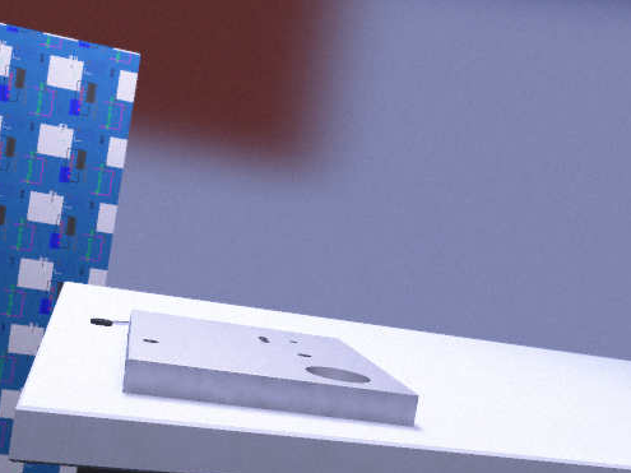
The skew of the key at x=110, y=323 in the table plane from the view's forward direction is 56 deg.
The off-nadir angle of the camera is 89 deg.
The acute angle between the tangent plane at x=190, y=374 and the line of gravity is 0 deg.
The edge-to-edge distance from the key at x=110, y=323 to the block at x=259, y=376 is 2.9 cm.
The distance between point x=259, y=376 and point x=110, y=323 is 25.6 cm.
